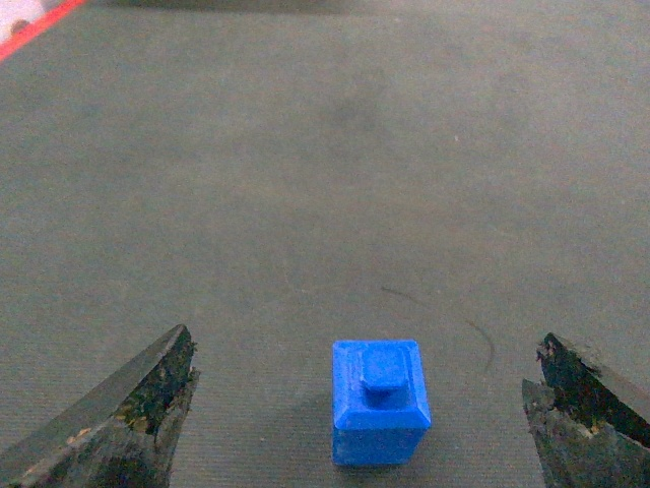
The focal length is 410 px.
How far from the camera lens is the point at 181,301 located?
1.064 feet

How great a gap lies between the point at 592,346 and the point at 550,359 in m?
0.255

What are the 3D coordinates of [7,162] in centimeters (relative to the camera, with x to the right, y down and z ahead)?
(-35.6, -10.1, 44.4)

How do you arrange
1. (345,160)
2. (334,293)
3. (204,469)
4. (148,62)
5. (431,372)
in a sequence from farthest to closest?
(148,62), (345,160), (334,293), (431,372), (204,469)

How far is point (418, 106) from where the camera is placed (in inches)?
21.87

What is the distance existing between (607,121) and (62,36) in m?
0.858

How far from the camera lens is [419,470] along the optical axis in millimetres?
246

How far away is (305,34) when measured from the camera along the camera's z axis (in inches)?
28.60

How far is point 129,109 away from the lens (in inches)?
20.84

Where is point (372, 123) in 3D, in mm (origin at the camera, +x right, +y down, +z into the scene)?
(47, -166, 521)

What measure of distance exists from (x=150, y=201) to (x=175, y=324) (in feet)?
0.511

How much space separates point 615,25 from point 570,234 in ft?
2.271

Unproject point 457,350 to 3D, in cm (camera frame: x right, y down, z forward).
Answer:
(8.9, 7.0, 30.0)

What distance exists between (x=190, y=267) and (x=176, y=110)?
282mm

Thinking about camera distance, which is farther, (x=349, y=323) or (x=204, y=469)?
(x=349, y=323)

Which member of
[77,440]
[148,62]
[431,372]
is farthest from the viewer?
[148,62]

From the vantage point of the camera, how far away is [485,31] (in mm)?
770

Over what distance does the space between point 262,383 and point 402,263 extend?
155mm

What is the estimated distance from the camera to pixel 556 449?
92 millimetres

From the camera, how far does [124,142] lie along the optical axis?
476 millimetres

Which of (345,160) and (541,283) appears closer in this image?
(541,283)

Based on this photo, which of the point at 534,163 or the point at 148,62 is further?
the point at 148,62

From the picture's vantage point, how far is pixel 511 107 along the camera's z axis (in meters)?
0.564
